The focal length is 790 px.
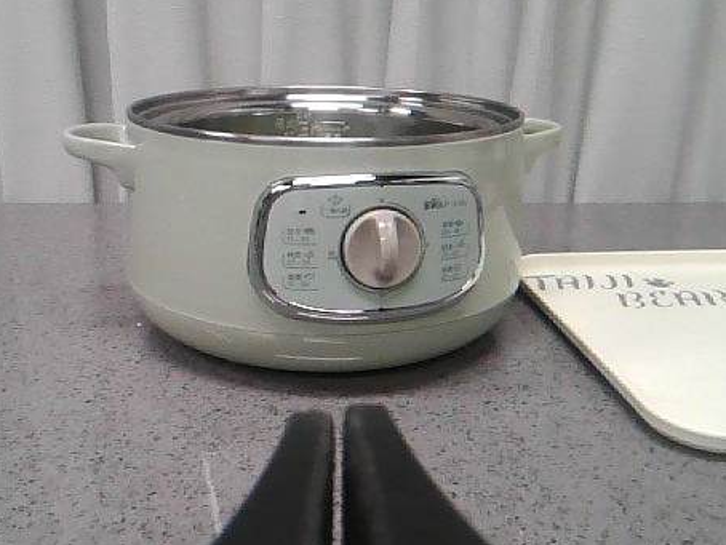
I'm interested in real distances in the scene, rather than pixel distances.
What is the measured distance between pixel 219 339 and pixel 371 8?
0.48m

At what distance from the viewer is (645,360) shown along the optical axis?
0.46 meters

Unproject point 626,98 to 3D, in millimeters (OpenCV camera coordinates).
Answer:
(266, -177, 814)

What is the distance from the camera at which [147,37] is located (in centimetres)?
74.7

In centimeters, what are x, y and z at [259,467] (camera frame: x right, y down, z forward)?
(-4.6, 8.8, 35.7)

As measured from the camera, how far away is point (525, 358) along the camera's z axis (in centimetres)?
47.1

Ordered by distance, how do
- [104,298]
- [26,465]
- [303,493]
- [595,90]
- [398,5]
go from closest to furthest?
[303,493] → [26,465] → [104,298] → [398,5] → [595,90]

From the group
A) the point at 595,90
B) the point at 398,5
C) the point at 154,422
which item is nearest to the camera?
the point at 154,422

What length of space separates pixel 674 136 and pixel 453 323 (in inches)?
20.38

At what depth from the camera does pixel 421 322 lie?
410 millimetres

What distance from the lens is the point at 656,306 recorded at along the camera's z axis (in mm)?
547

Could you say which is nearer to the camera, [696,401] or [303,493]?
[303,493]

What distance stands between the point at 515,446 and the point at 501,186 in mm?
138

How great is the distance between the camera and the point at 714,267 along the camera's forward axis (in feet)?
2.07

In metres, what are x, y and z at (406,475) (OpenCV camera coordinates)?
(0.005, 0.024, 0.094)

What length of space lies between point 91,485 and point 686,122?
0.72m

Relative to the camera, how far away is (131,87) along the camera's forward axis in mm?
757

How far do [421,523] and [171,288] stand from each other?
0.35 m

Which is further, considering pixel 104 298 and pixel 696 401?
pixel 104 298

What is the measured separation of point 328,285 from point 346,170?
0.06 meters

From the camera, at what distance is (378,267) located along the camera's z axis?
38.1 cm

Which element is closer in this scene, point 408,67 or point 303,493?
point 303,493

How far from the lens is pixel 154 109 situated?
499 mm
